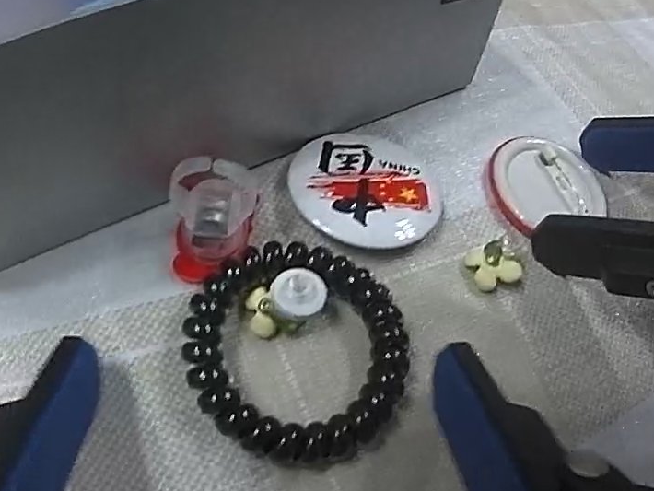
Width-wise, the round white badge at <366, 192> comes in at 4.1 centimeters.
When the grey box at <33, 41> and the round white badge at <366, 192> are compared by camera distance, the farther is the round white badge.
